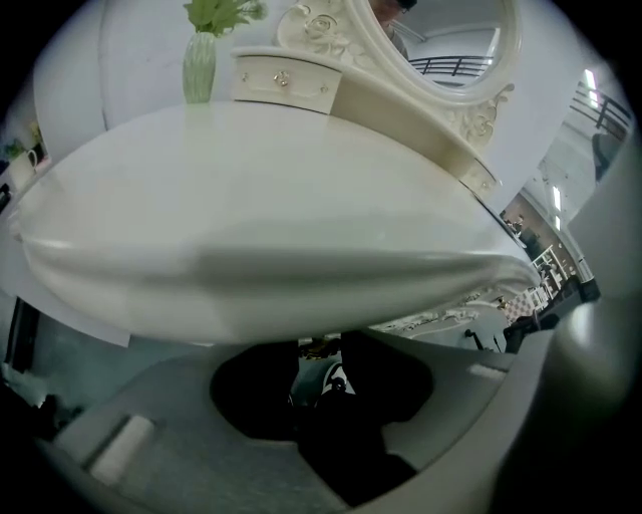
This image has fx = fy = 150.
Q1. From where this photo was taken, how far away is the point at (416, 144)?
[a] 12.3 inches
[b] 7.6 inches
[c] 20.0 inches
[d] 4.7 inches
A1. a

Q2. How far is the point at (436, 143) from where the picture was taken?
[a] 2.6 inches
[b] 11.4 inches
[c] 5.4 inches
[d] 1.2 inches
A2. b

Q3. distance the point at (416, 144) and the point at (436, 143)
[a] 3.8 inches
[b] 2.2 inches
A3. b

